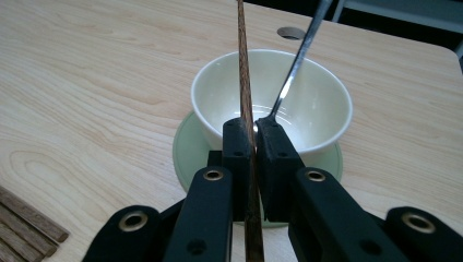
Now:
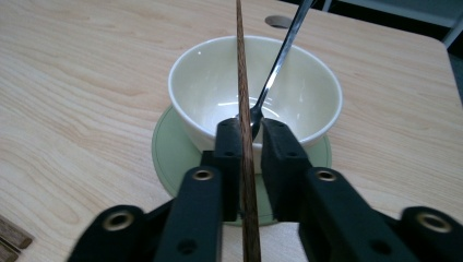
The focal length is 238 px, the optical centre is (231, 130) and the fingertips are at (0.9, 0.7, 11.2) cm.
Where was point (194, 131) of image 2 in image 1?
[216, 137]
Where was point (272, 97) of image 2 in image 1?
[286, 107]
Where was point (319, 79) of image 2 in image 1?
[330, 89]
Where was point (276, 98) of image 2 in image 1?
[290, 108]
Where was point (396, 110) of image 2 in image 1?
[407, 119]
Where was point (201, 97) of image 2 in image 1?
[219, 106]
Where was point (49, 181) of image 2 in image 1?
[81, 182]
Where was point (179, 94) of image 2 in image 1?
[200, 103]
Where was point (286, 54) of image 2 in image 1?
[299, 66]
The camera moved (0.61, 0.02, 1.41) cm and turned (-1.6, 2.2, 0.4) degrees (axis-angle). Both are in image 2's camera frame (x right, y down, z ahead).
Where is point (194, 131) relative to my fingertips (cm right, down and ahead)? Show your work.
In image 1: (216, 137)
Lens distortion: small
Corrected for the turn = (216, 137) rotated by (1.6, -2.2, -0.4) degrees = (207, 130)
Parallax in x = 207 - 194 = 13 px
Pixels from centre = 207 - 231 = -24 px
Depth = (focal length * move right - pixels from centre * move ahead) / parallax = (238 * 0.61 - (-24) * 1.41) / 13 = (145.18 - (-33.84)) / 13 = 179.02 / 13 = 13.8 cm
Right of the camera = (x - centre x) * depth / focal length = (194 - 231) * 13.8 / 238 = -2.1 cm
Down from the camera = (y - centre y) * depth / focal length = (131 - 130) * 13.8 / 238 = 0.1 cm
Offset = (right, down, depth) - fingertips = (-2.1, 0.1, 13.8) - (0.9, 0.7, 11.2) = (-3.0, -0.6, 2.6) cm
Between the fingers? no
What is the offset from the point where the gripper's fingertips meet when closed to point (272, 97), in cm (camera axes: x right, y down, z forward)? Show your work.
In image 1: (286, 107)
Lens distortion: small
Corrected for the turn = (286, 107) rotated by (1.6, -2.2, -0.4) degrees = (276, 100)
Parallax in x = 276 - 272 = 4 px, too small to triangulate
Depth by eye ≈ 22.6 cm
Right of the camera = (x - centre x) * depth / focal length = (272 - 231) * 22.6 / 238 = 3.9 cm
Down from the camera = (y - centre y) * depth / focal length = (97 - 130) * 22.6 / 238 = -3.1 cm
Offset = (right, down, depth) - fingertips = (3.9, -3.1, 22.6) - (0.9, 0.7, 11.2) = (3.0, -3.8, 11.4) cm
Between the fingers? no
